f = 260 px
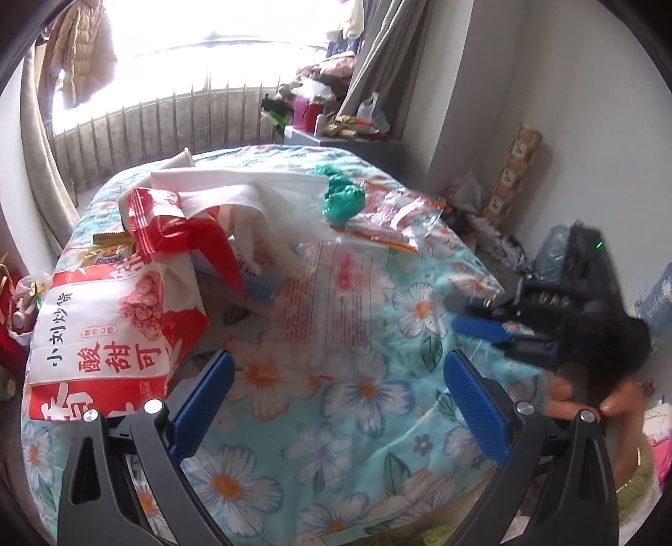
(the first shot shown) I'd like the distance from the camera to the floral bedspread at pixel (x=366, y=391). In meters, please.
0.178 metres
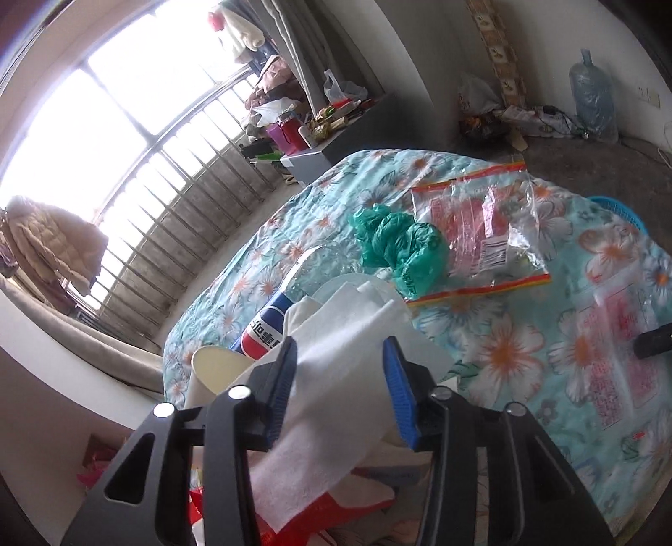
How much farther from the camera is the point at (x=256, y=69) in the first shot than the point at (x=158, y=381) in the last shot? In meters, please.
0.480 metres
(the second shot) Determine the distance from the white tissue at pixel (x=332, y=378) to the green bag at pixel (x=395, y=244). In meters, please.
0.133 metres
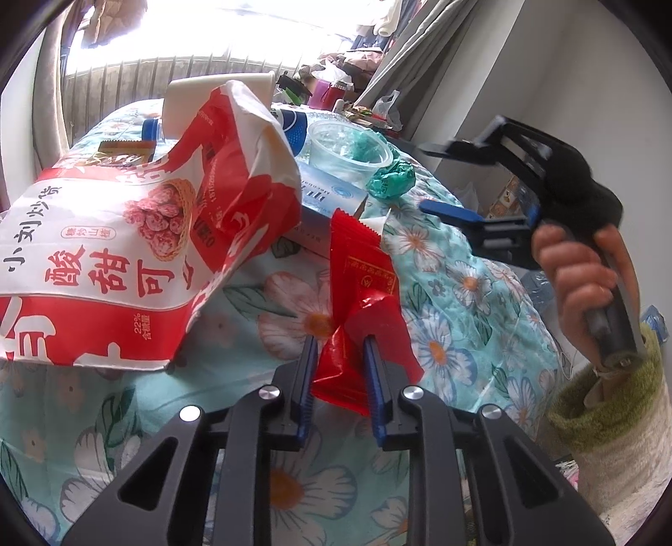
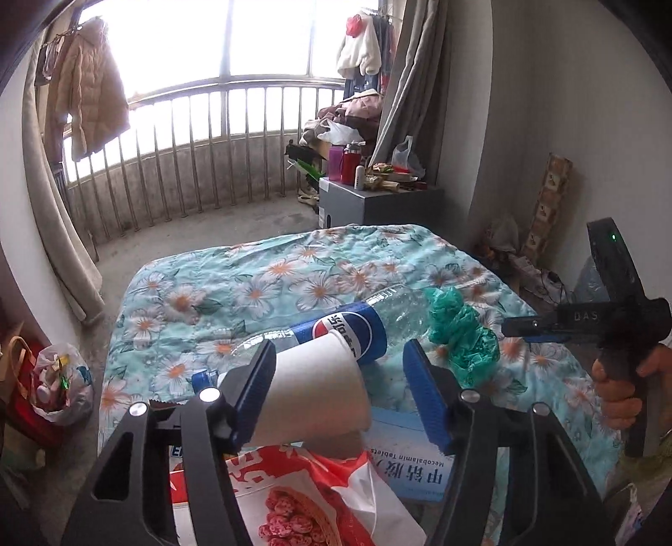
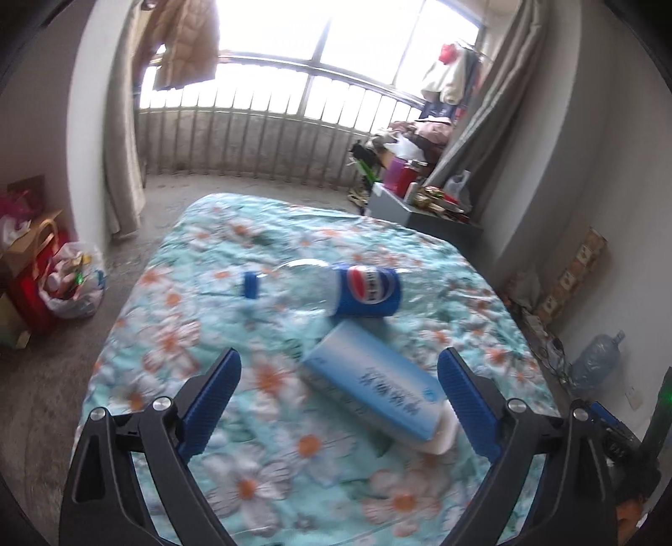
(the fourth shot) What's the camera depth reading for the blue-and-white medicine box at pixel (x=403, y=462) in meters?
0.143 metres
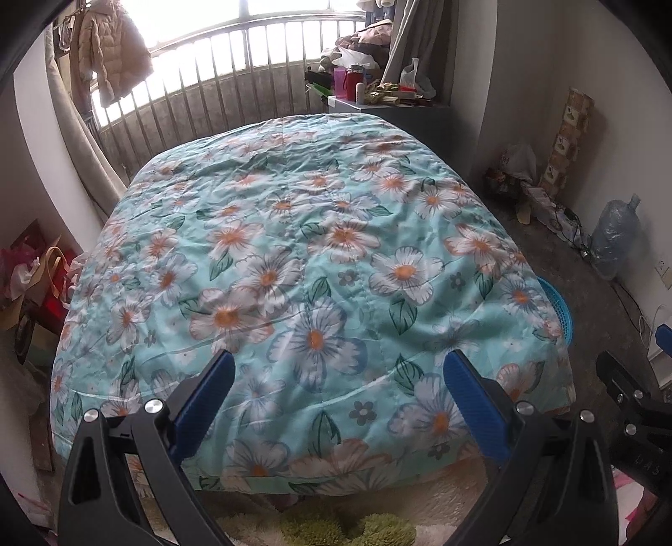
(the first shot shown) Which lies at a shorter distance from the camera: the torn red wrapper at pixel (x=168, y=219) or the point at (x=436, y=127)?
the torn red wrapper at pixel (x=168, y=219)
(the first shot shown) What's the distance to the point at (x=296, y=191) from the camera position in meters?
0.196 metres
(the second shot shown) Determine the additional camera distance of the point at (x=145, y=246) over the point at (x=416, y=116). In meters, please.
0.554 metres
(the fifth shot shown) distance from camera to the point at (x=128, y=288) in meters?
0.776 metres
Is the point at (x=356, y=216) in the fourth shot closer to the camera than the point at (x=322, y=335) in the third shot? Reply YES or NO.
NO
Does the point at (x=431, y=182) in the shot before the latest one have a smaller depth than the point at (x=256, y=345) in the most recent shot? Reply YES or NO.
NO
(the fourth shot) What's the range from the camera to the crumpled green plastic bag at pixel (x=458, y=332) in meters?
0.240 metres
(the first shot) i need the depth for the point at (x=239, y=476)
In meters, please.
0.118 metres
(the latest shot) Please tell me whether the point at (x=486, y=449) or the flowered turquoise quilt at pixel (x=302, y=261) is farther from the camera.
the flowered turquoise quilt at pixel (x=302, y=261)
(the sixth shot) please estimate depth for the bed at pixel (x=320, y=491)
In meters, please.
0.141 metres
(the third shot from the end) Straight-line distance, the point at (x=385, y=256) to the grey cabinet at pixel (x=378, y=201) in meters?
0.689 metres
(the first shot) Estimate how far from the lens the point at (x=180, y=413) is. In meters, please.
0.065 metres
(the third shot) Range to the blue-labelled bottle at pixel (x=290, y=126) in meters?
0.226 metres
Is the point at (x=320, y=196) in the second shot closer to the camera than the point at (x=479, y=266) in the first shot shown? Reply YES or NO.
NO
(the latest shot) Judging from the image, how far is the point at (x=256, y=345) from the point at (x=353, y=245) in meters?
0.126 metres
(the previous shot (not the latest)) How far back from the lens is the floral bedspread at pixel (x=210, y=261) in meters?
0.309 metres
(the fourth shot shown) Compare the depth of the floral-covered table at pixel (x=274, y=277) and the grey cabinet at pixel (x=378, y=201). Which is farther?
the grey cabinet
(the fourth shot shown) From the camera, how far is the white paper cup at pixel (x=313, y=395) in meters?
0.131 metres
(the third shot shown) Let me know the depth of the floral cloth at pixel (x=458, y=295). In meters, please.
0.201 metres
